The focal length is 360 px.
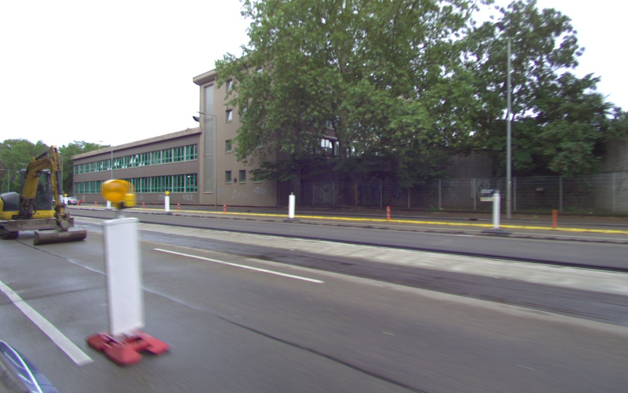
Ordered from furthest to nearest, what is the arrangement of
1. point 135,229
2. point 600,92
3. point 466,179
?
point 466,179 → point 600,92 → point 135,229

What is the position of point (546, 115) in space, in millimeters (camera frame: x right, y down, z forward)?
(17929, -6031, 27858)

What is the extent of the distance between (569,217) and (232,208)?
109 feet

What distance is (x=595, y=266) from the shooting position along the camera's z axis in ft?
22.1

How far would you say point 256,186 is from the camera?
40491mm

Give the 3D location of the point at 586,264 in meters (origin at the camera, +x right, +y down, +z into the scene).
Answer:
(5.22, 1.26, 6.98)

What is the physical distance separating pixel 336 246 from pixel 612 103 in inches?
809

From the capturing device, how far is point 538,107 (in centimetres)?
2295

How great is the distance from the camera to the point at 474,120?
26579 mm

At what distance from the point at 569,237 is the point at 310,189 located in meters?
29.2

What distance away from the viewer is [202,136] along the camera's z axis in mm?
47990

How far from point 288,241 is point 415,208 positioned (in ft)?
66.3

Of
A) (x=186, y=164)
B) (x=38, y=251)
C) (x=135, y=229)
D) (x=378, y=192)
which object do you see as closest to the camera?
(x=38, y=251)

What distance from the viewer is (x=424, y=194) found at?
28747mm

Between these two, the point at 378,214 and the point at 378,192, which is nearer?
the point at 378,214

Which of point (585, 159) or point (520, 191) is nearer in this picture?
point (585, 159)

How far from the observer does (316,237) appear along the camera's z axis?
11.5m

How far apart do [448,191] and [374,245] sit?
22.6 metres

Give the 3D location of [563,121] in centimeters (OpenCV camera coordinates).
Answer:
(1505, -440, 2184)

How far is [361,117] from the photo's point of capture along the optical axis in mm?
23283

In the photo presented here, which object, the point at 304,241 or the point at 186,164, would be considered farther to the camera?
the point at 186,164

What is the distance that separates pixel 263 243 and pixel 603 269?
8409mm

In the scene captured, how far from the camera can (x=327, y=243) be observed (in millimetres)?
10703
